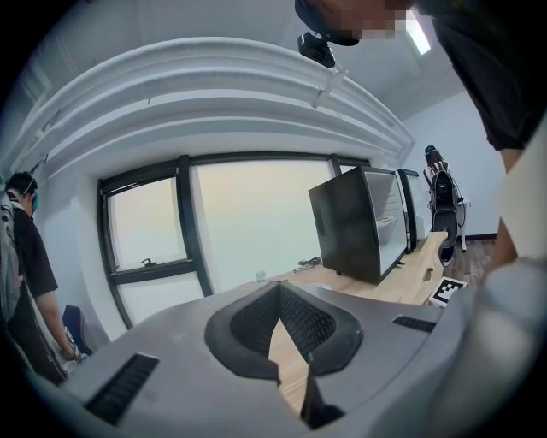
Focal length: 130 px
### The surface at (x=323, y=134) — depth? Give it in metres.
approximately 1.148 metres

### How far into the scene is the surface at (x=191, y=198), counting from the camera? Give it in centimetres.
approximately 88.5 centimetres

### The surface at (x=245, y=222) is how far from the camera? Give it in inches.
approximately 43.4 inches

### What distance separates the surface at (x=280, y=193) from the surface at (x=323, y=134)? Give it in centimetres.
approximately 76.9 centimetres

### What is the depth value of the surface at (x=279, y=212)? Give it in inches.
approximately 47.9 inches

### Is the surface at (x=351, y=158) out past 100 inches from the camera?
nope

